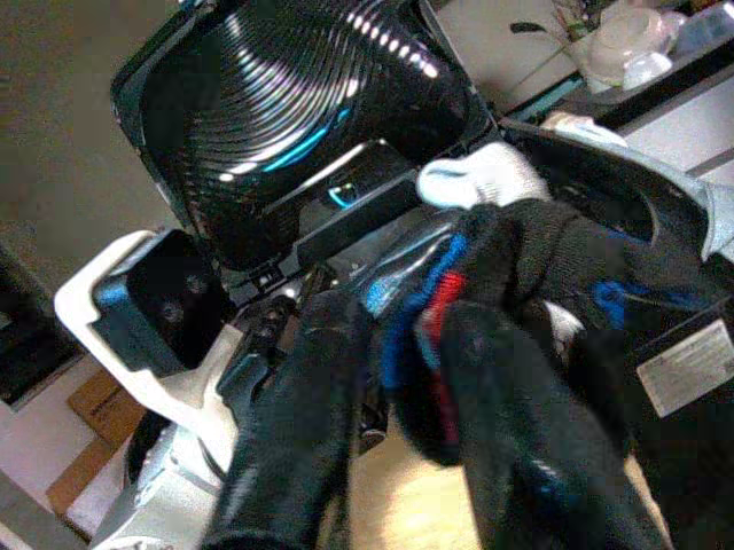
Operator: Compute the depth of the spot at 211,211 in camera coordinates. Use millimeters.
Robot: In camera coordinates, the spot at 211,211 has a depth of 684 mm.
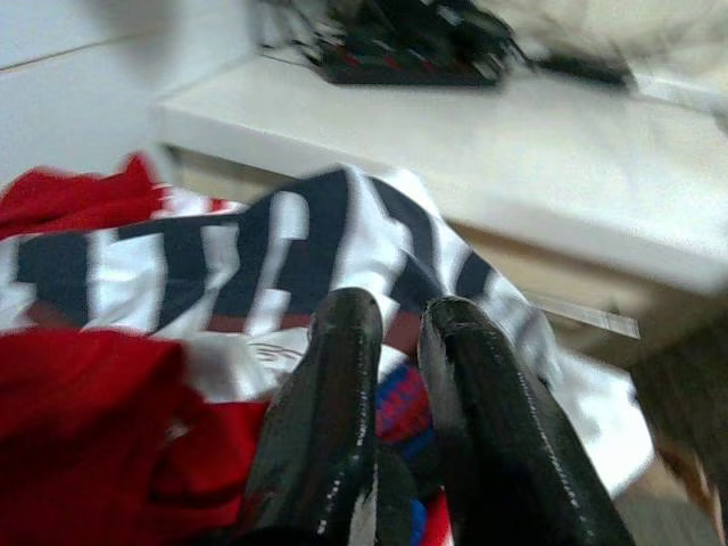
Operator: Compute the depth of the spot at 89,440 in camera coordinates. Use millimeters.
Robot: In camera coordinates, the spot at 89,440 has a depth of 155 mm.
